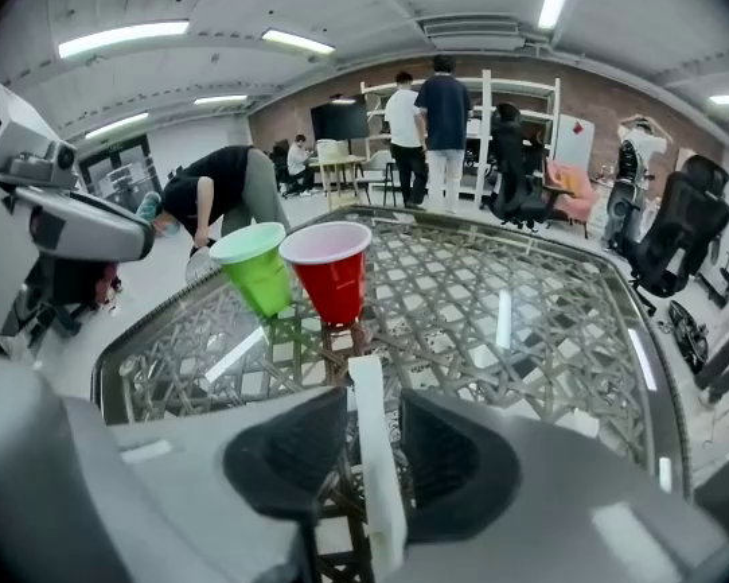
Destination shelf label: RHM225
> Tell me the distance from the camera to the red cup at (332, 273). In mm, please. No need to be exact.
151 mm
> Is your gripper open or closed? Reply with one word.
Open
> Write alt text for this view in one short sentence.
A green cup and a red cup stand side by side on a glass-topped table with a woven pattern.
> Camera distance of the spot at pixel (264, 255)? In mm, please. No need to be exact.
160 mm
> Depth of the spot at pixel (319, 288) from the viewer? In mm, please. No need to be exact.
165 mm
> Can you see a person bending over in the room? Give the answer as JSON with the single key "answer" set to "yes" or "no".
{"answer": "yes"}
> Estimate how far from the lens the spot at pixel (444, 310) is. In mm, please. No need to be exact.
210 mm
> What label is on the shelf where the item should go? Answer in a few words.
RHM225
